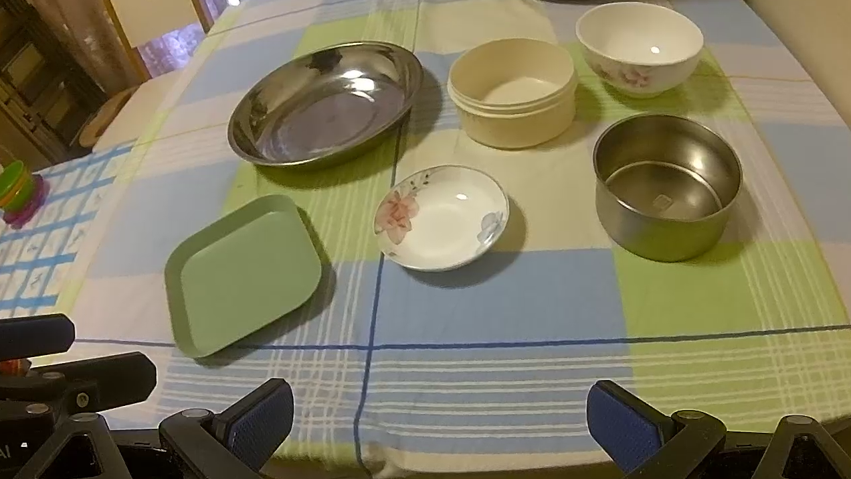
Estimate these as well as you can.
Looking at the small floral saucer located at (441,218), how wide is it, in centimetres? 10.6
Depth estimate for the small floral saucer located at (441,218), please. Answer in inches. 16.0
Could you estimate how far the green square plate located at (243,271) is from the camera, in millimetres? 416
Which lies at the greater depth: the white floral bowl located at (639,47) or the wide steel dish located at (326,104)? wide steel dish
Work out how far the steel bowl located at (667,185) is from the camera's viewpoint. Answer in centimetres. 37.8
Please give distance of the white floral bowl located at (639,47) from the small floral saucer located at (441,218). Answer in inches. 11.0
